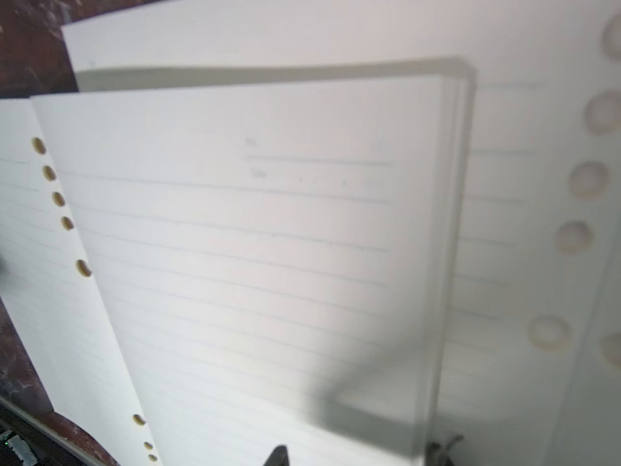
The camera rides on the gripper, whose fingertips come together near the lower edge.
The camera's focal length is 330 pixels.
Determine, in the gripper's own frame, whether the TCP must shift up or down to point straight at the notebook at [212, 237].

Up

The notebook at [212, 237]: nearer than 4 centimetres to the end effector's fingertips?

No

